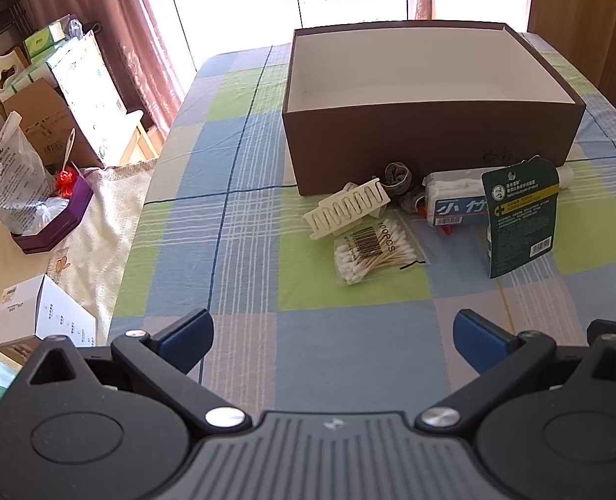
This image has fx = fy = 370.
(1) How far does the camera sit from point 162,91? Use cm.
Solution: 150.5 cm.
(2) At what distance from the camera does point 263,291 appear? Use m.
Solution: Maybe 0.365 m.
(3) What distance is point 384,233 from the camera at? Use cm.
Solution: That's 35.9 cm.
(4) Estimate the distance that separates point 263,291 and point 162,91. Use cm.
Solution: About 151.7 cm, straight-line.
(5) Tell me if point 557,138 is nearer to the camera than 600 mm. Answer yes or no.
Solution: Yes.
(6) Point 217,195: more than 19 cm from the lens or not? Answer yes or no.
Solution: Yes.
